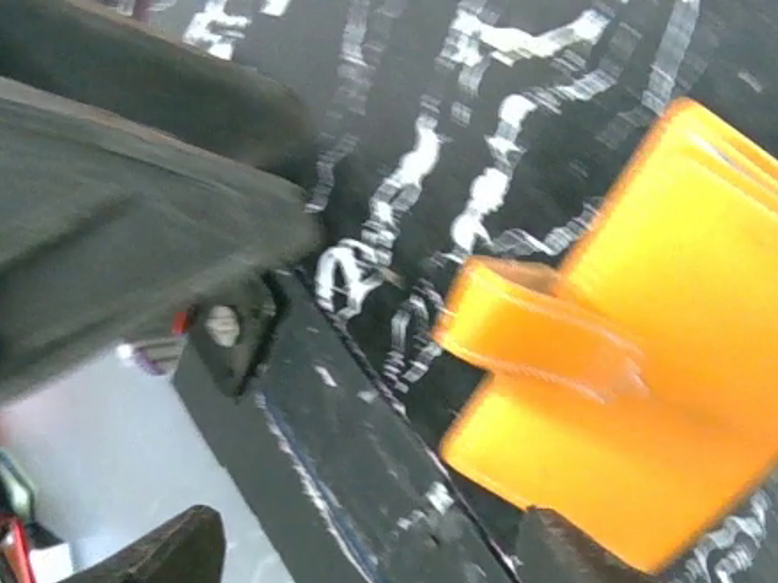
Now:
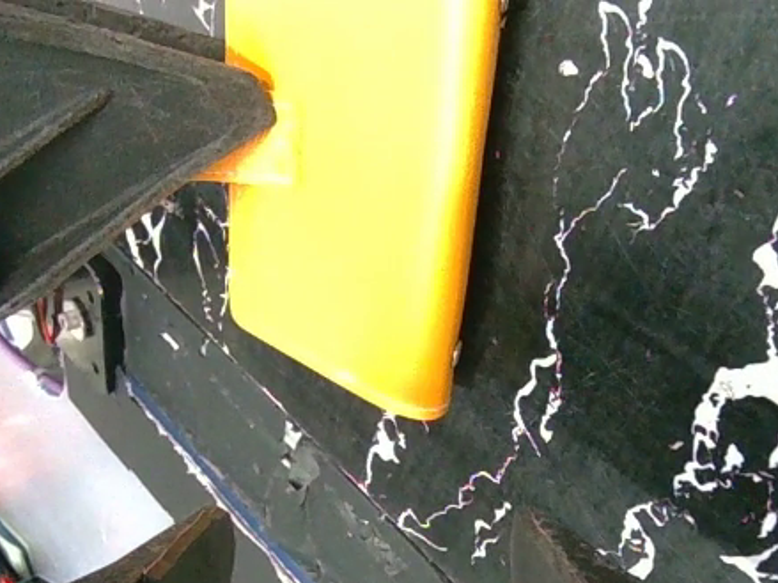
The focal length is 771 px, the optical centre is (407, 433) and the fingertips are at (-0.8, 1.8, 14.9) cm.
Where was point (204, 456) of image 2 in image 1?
[325, 483]
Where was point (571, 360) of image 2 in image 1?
[770, 528]
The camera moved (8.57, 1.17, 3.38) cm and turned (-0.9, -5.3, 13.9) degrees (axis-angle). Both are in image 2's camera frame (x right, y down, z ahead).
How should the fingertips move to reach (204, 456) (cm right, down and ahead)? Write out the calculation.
Same point in image 1: (325, 483)
Lens distortion: small
Without the rotation = (325, 483) rotated by (0.9, 5.3, -13.9) degrees = (409, 480)
Parallax in x = 409 − 204 = 205 px
Pixels from centre = 409 − 407 = 2 px
Depth = (focal length × move right − pixels from centre × move ahead) / parallax = (771 × 8.57 − 2 × 3.38) / 205 = (6607.47 − 6.76) / 205 = 6600.71 / 205 = 32.2 cm
Right of the camera = (x − centre x) × depth / focal length = (204 − 407) × 32.2 / 771 = -8.5 cm
Down from the camera = (y − centre y) × depth / focal length = (456 − 433) × 32.2 / 771 = 1.0 cm
Offset = (right, down, depth) − fingertips = (-8.5, 1.0, 32.2) − (-0.8, 1.8, 14.9) = (-7.7, -0.8, 17.3) cm
Would closing now pinch that exact spot? no
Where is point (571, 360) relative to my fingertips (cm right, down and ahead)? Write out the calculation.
Same point in image 1: (770, 528)
Lens distortion: small
Without the rotation = (770, 528) rotated by (0.9, 5.3, -13.9) degrees = (872, 417)
Parallax in x = 872 − 571 = 301 px
Pixels from centre = 872 − 407 = 465 px
Depth = (focal length × move right − pixels from centre × move ahead) / parallax = (771 × 8.57 − 465 × 3.38) / 301 = (6607.47 − 1571.7) / 301 = 5035.77 / 301 = 16.7 cm
Right of the camera = (x − centre x) × depth / focal length = (571 − 407) × 16.7 / 771 = 3.6 cm
Down from the camera = (y − centre y) × depth / focal length = (360 − 433) × 16.7 / 771 = -1.6 cm
Offset = (right, down, depth) − fingertips = (3.6, -1.6, 16.7) − (-0.8, 1.8, 14.9) = (4.4, -3.4, 1.8) cm
Would closing now pinch that exact spot? no
